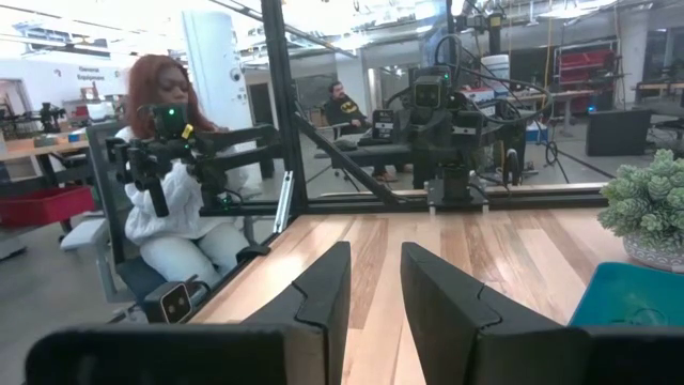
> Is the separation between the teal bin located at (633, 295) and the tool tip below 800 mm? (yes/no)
Yes
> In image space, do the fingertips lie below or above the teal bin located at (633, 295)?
Above
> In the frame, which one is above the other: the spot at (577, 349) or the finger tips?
The finger tips
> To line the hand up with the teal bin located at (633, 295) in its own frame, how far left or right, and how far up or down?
272 mm to the right, 154 mm down
